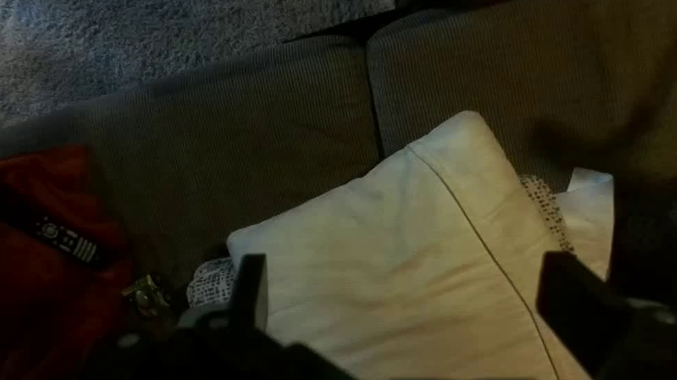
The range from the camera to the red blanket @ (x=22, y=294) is 32 inches.
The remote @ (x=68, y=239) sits 33 inches from the camera.
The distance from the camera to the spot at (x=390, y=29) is 34 inches.
